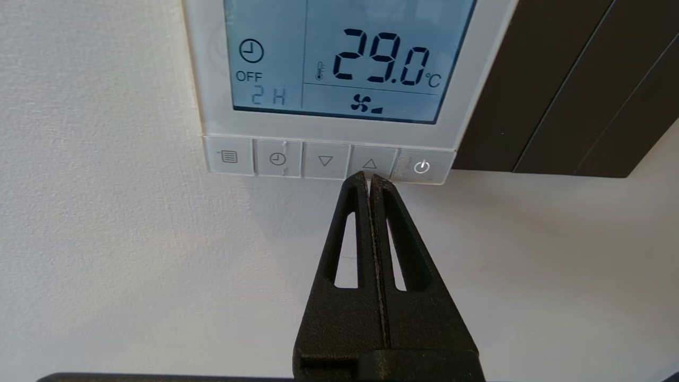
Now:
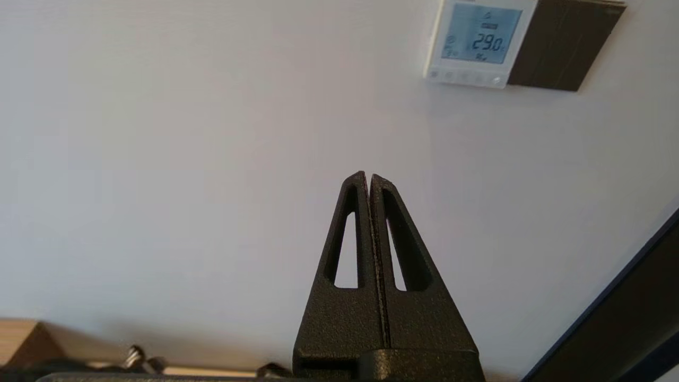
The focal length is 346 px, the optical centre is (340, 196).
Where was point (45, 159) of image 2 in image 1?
out of view
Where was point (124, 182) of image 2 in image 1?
out of view
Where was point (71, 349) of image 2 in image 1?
out of view
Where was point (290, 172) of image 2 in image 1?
out of view
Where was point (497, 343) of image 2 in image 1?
out of view
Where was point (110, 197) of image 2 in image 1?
out of view
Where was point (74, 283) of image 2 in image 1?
out of view
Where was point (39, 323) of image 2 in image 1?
out of view
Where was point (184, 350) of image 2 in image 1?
out of view
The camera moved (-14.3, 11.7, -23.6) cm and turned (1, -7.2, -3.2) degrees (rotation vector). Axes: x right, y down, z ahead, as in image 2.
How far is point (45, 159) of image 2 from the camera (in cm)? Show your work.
In image 1: out of view, so can't triangulate
Depth ≈ 41.9 cm
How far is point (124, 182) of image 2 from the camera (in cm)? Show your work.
In image 1: out of view, so can't triangulate
Depth ≈ 44.0 cm
